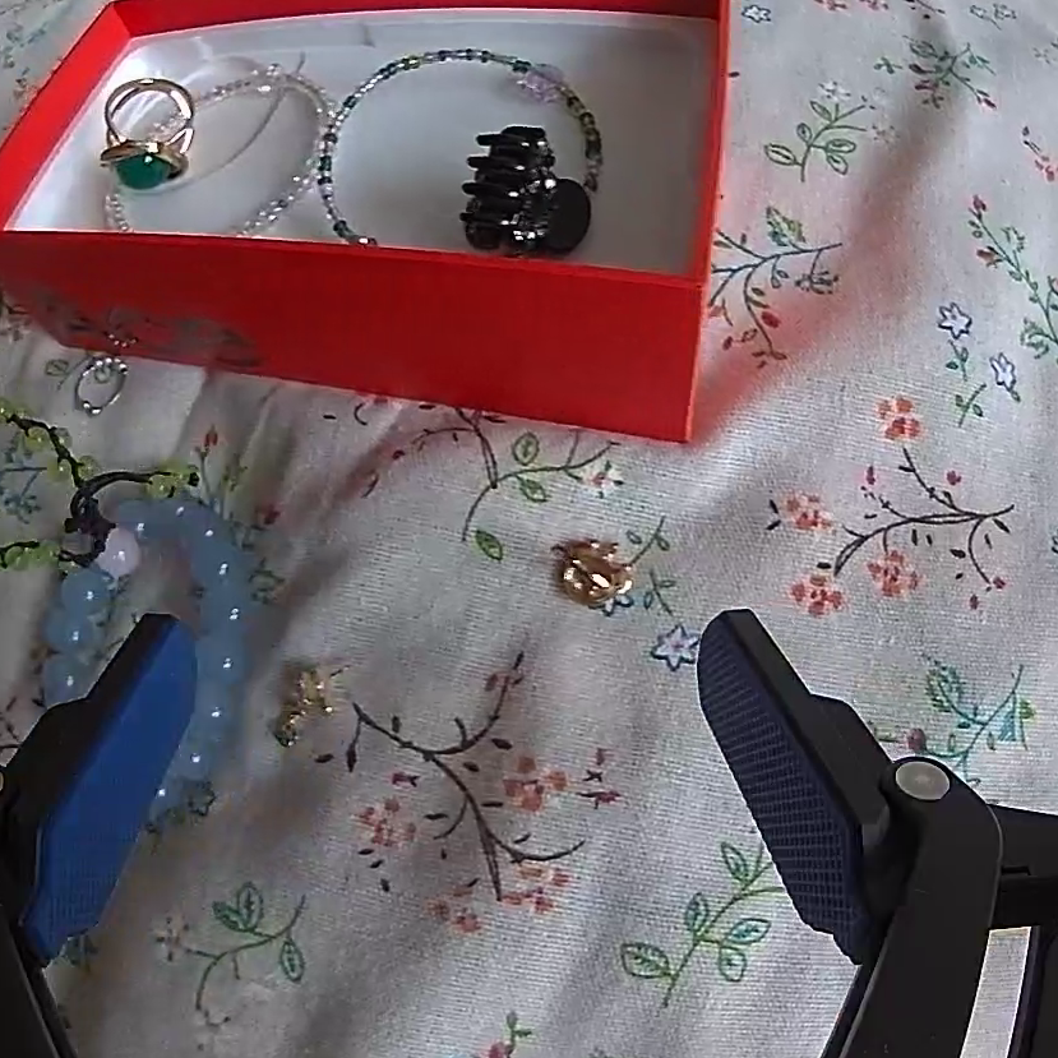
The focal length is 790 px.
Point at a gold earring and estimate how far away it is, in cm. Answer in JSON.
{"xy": [588, 574], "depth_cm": 15.7}
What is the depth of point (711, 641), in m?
0.11
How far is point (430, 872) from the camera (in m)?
0.13
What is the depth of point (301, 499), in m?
0.17
